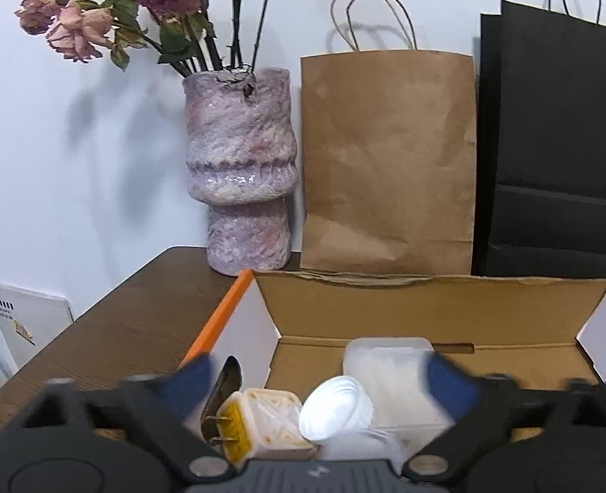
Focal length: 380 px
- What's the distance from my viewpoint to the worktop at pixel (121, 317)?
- 37.1 cm
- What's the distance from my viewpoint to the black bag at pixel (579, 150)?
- 30.7 cm
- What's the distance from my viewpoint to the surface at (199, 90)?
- 36.9 cm
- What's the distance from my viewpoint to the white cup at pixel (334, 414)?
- 18.3 cm
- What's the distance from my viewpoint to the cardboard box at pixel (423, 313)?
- 29.5 cm
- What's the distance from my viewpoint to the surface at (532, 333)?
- 28.5 cm
